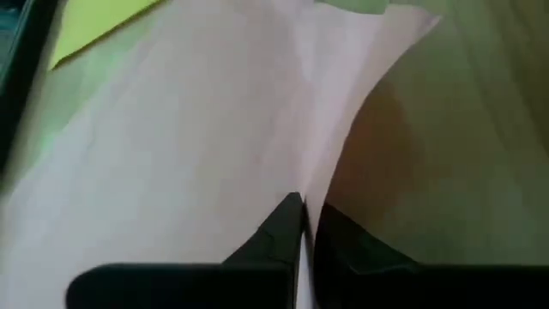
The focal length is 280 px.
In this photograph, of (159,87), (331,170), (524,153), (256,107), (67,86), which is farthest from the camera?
(67,86)

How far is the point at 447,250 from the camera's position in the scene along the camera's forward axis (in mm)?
88

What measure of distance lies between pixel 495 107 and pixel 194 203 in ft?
0.450

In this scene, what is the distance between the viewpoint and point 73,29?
287 millimetres

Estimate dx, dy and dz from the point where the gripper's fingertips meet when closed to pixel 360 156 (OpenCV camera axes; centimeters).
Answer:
(2.3, -1.9, 0.0)

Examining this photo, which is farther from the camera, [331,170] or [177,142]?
[177,142]

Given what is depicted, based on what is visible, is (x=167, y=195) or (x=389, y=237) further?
(x=167, y=195)

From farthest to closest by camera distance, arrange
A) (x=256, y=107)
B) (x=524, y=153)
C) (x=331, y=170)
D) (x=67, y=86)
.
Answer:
(x=67, y=86) → (x=256, y=107) → (x=331, y=170) → (x=524, y=153)

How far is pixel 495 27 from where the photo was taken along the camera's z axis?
10.0 cm

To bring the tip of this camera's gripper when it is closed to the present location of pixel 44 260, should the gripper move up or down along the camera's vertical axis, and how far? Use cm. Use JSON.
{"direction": "down", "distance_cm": 5.2}

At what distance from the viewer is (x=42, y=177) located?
0.225 meters

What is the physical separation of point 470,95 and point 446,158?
24 millimetres

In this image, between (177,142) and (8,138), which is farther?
(8,138)

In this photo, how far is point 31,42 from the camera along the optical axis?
309 millimetres

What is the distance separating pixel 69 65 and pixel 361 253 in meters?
0.317

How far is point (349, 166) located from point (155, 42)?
178mm

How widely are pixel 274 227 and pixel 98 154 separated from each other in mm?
182

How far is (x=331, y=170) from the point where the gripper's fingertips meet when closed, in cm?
1.9

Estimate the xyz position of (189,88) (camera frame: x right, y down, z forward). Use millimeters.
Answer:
(-56, -44, 178)

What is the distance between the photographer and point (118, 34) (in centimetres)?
23.6

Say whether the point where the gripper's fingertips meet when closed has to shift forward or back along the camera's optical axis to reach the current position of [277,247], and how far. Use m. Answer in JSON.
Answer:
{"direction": "back", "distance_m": 0.047}

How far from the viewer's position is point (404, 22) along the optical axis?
0.387 feet

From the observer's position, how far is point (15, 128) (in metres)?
0.278

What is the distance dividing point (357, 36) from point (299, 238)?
0.102m

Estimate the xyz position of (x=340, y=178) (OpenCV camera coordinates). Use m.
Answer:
(0.025, 0.009, 0.111)

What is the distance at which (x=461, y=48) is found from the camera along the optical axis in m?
0.103

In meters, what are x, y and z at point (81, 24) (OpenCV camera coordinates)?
(-0.200, -0.136, 0.281)
